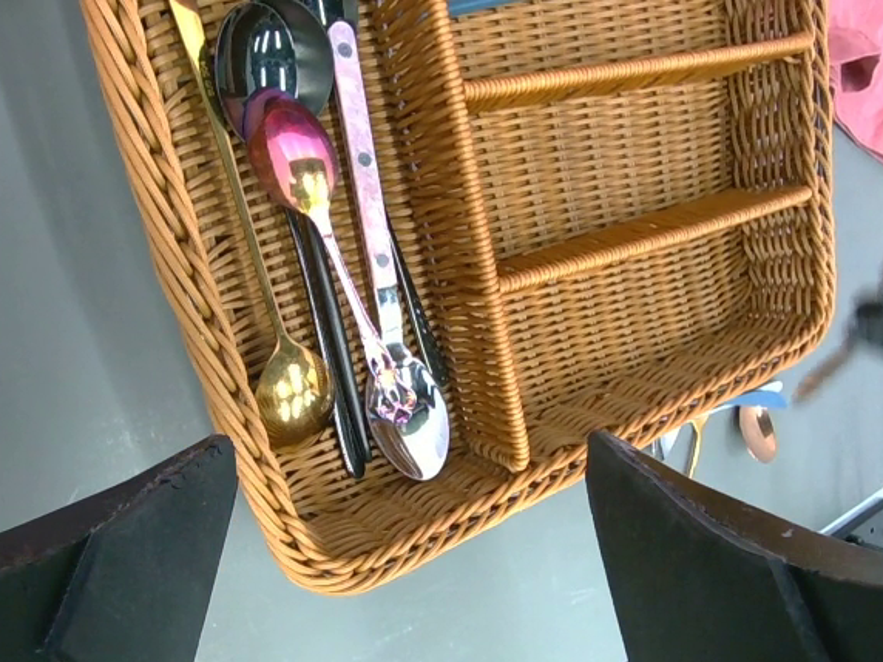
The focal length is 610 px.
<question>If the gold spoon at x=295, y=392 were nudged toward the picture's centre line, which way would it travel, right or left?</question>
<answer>right</answer>
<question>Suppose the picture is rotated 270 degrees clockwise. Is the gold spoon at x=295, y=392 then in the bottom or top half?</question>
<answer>bottom</answer>
